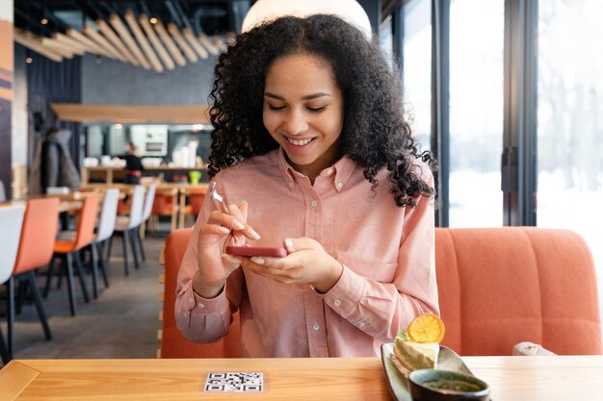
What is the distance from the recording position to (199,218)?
4.63 ft

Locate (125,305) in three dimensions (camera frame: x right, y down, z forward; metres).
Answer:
(-1.48, 0.88, 4.86)

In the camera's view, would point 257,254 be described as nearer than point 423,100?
Yes

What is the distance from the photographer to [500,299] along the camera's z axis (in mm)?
1803

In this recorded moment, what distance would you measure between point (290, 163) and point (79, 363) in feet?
2.22

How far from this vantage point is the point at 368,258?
1.35 metres

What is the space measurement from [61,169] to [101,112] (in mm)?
5356

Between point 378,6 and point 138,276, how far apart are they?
12.9 ft

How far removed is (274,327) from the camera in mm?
1361

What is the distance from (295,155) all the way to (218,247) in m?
0.31

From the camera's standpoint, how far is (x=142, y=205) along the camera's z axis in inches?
260

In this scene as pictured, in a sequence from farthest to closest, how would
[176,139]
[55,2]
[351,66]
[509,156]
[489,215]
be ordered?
[176,139]
[55,2]
[489,215]
[509,156]
[351,66]

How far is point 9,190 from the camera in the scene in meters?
6.73

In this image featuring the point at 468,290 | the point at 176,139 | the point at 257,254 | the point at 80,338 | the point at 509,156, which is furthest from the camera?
the point at 176,139

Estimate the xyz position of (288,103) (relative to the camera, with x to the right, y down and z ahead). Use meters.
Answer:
(-0.03, -0.22, 1.29)

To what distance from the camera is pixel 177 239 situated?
70.8 inches

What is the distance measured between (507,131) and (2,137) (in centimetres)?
598

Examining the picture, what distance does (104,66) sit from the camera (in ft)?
42.7

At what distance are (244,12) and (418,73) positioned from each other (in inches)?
287

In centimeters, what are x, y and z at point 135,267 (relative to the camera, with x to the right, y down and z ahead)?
(-193, 78, 670)

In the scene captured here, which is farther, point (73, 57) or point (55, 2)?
point (73, 57)

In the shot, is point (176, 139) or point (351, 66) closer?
point (351, 66)

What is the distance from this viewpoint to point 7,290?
3.39m
